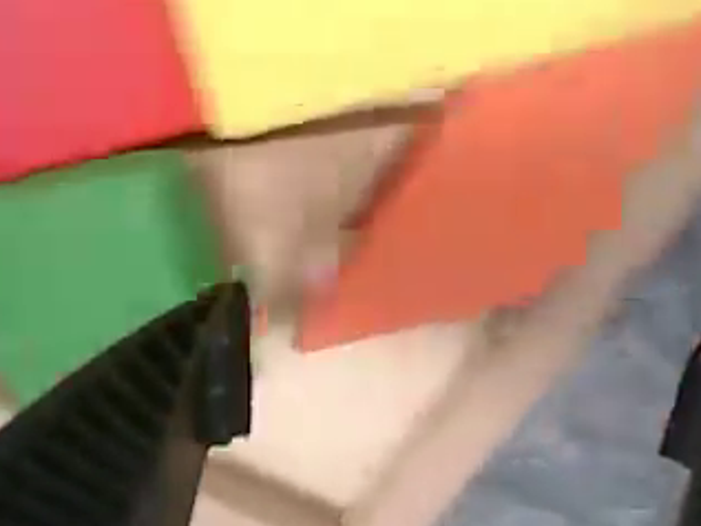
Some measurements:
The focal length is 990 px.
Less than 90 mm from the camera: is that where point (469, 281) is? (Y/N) N
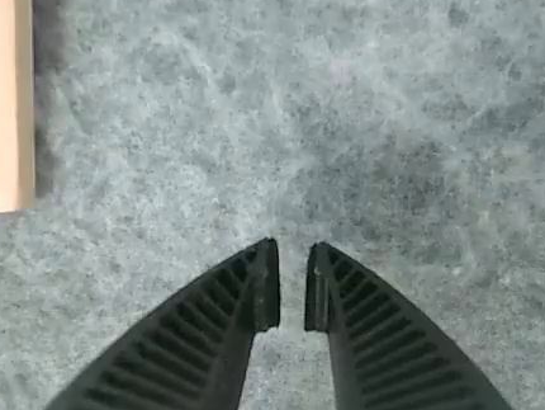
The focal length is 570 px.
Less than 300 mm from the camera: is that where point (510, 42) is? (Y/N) Y
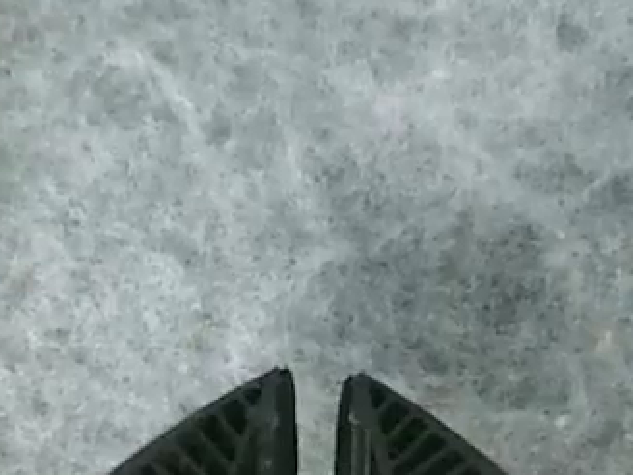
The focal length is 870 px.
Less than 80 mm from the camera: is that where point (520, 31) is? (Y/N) N
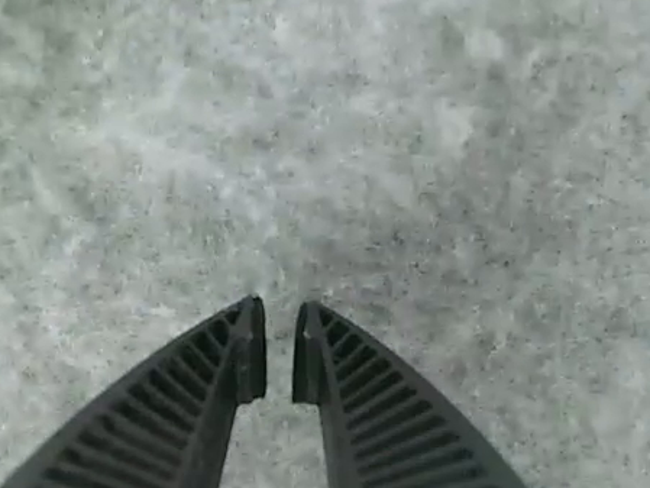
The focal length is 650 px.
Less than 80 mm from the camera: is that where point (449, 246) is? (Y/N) N
